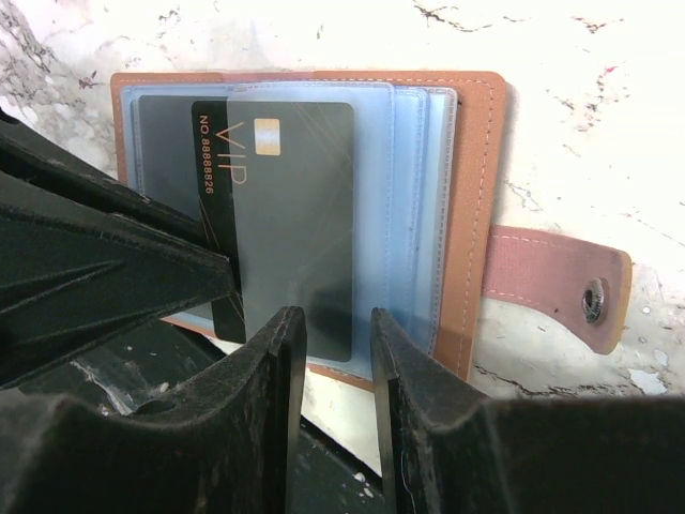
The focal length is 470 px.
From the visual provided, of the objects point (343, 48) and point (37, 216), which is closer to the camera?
point (37, 216)

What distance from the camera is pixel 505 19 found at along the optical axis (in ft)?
0.395

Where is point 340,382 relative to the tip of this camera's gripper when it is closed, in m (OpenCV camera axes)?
(0.001, 0.026, 0.020)

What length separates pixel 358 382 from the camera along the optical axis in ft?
0.536

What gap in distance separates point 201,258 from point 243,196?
2.4cm

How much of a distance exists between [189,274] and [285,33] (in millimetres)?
86

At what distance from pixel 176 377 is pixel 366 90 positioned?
0.536 ft

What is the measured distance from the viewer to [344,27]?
14.4 centimetres

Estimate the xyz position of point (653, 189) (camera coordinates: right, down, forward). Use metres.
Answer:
(0.076, -0.017, 0.110)

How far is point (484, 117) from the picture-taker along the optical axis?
4.80 inches

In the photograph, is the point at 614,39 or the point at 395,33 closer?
the point at 614,39

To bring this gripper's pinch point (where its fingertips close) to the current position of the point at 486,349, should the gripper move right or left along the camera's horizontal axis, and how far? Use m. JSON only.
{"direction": "right", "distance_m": 0.045}

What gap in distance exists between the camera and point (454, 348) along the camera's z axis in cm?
14.0

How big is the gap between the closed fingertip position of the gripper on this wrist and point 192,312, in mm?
69

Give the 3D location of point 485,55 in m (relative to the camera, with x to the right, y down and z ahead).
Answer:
(0.039, -0.055, 0.124)

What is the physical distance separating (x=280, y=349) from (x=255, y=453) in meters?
0.031

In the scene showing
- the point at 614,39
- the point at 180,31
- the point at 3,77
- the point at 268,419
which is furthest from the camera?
the point at 3,77

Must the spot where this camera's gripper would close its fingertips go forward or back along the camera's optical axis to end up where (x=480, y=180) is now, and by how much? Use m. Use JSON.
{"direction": "back", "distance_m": 0.024}

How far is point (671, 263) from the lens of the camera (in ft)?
0.365

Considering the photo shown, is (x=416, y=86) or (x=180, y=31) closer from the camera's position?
(x=416, y=86)

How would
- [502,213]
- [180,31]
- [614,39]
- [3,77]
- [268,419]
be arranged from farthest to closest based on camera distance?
[3,77], [180,31], [502,213], [614,39], [268,419]

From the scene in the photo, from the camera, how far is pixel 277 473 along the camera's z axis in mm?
98

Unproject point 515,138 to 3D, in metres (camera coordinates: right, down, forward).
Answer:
(0.047, -0.032, 0.124)

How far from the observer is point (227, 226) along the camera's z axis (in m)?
0.159

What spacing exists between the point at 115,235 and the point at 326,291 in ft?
0.213

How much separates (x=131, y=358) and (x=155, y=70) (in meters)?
0.139

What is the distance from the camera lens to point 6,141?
0.130 metres
